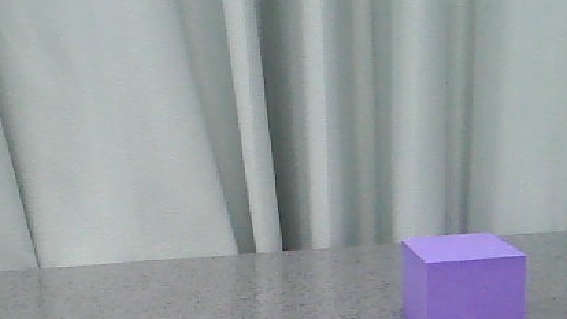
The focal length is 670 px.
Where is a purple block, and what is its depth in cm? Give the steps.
Position in the image: (463, 289)
Opposite edges: (402, 294), (523, 292)
Size in pixels = √((523 − 402)² + (294 − 292)²) = 121 px
Actual size ≈ 7.8 cm
Depth = focal length × actual size / size in pixels = 670 × 7.8 / 121 = 43.2 cm
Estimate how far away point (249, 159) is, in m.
0.659
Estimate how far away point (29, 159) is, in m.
0.653
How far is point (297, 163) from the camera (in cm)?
68.2
